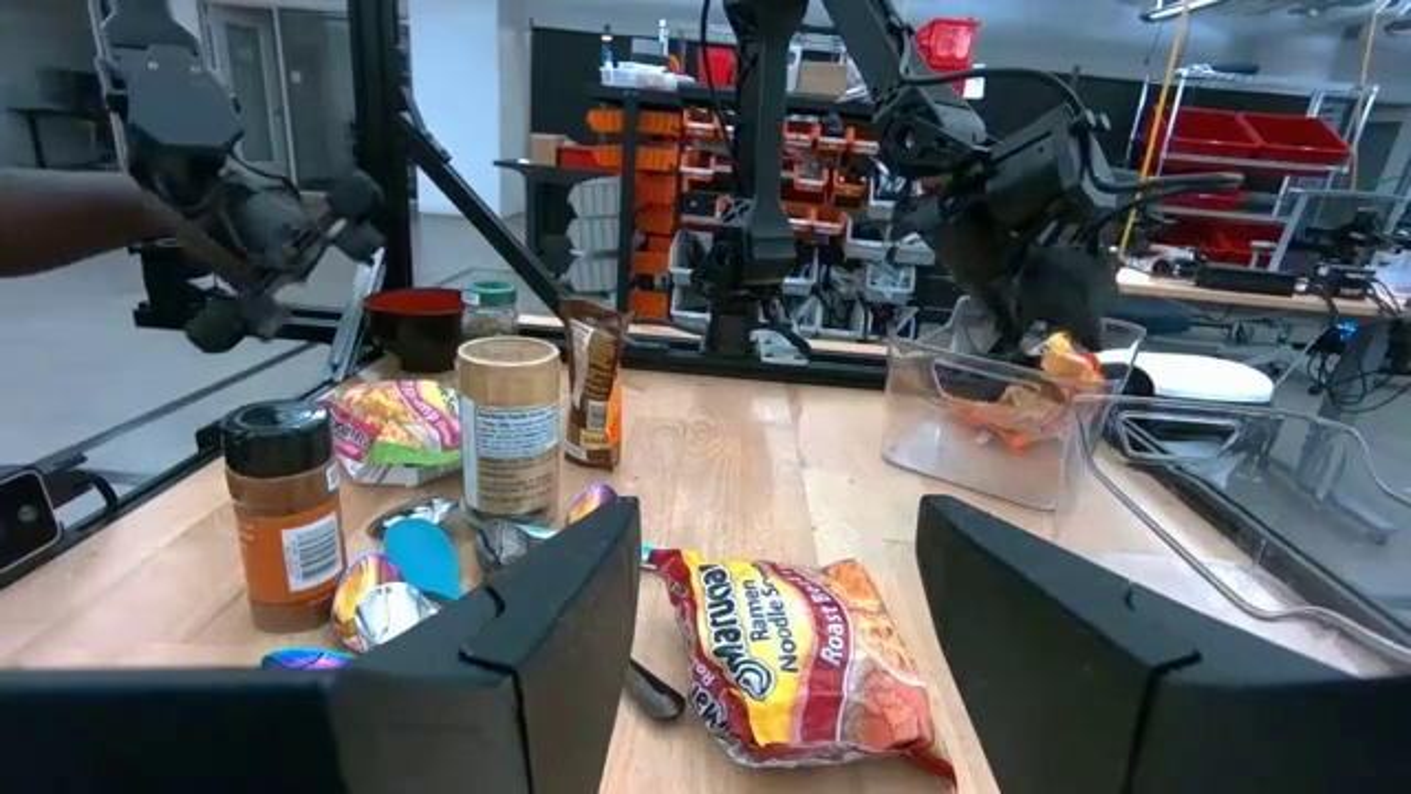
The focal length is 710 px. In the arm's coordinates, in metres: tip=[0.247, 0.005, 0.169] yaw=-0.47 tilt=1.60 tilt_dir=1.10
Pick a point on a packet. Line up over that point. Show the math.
Packet: at (596, 327)
Going straight down, the gripper lands: below the picture
Gap right in the picture ~ -0.085 m
Gap up in the picture ~ 0.390 m
Picture right, in the arm's axes = (cos(yaw), sin(yaw)) = (cos(-0.47), sin(-0.47)) = (0.892, -0.453)
Picture up, in the arm's axes = (-sin(yaw), cos(yaw)) = (0.453, 0.892)
Move = gap right * picture right + gap up * picture up = -0.085 * (0.892, -0.453) + 0.390 * (0.453, 0.892) = (0.101, 0.386) m
New position = tip + move = (0.247, 0.005) + (0.101, 0.386) = (0.348, 0.391) m
Distance to move = sqrt(0.101**2 + 0.386**2) = 0.399 m
Already lined up (within 0.02 m)? 0.399 >= 0.02, so no
